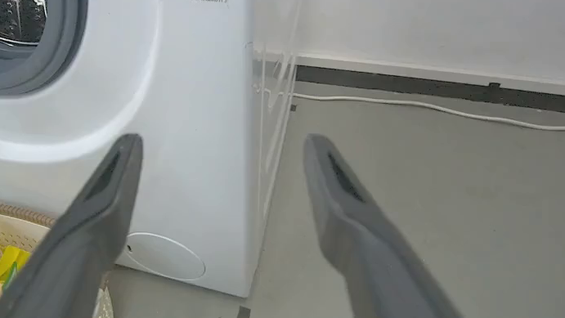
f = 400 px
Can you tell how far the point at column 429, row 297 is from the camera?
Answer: Its depth is about 7.5 centimetres.
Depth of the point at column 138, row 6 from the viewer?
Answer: The camera is 27.6 centimetres from the point at column 138, row 6.
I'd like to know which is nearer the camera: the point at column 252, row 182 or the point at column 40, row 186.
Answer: That's the point at column 252, row 182.
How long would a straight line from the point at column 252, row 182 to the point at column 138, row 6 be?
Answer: Around 18.9 centimetres, point to point.
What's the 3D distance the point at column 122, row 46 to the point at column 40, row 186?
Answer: 25.0 centimetres
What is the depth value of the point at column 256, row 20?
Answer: Its depth is about 26.6 centimetres.
